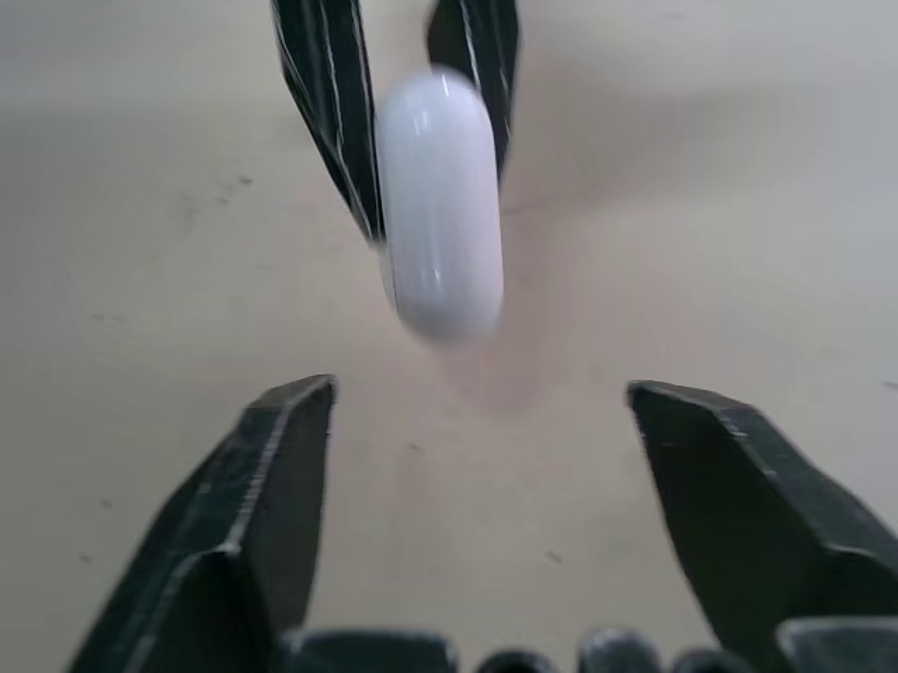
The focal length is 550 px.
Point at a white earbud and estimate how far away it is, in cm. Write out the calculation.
Location: (441, 253)
Endpoints: (430, 72), (446, 342)
Size in the image = sqrt((446 - 430)**2 + (342 - 72)**2) = 270 px
Real size ~ 4.9 cm
Distance from the camera = focal length * real size / size in the image = 550 * 4.9 / 270 = 10.0 cm
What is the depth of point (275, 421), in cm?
7.5
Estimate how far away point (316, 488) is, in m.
0.09
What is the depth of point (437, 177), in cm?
9.6
